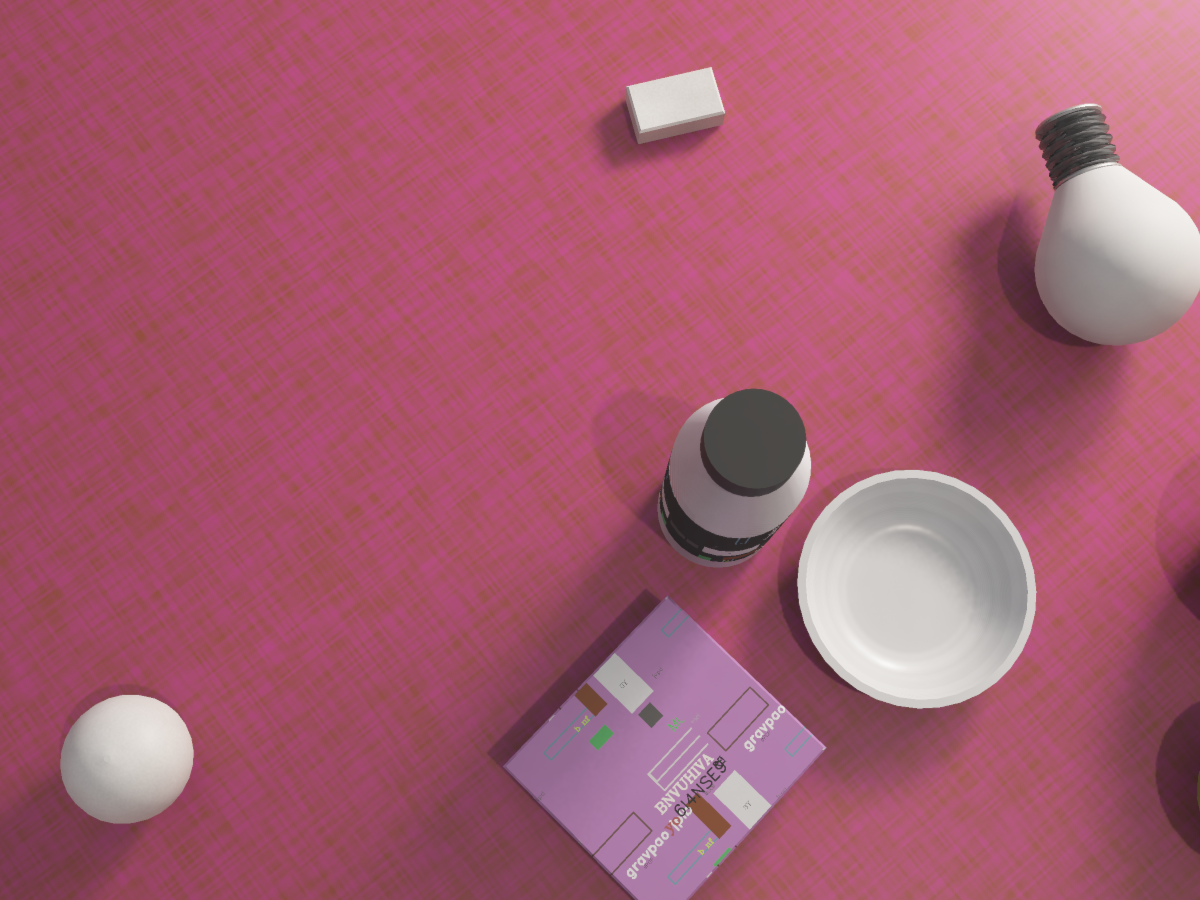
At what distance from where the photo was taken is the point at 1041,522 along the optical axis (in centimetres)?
51.7

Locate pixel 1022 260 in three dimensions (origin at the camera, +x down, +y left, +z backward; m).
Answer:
(-0.074, -0.164, -0.539)

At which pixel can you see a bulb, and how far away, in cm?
[1109,239], 48.3 cm

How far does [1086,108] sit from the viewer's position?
510mm

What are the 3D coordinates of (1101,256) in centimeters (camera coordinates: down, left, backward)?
(-6.7, -17.5, -48.4)

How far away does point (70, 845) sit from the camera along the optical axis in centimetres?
48.5

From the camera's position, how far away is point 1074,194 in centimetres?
50.1

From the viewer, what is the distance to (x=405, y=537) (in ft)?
1.678

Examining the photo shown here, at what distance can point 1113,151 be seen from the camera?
20.27 inches

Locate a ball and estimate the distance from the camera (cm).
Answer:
(126,759), 45.1 cm

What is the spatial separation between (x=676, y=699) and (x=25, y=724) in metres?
0.232

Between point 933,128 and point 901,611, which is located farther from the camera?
point 933,128

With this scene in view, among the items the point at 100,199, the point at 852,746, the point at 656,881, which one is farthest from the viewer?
the point at 100,199

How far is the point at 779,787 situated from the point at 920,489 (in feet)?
0.393

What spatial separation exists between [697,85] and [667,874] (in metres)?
0.295

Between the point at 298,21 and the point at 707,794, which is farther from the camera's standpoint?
the point at 298,21

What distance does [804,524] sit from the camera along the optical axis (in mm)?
515

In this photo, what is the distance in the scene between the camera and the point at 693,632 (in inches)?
18.92

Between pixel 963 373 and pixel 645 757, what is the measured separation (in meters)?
0.191
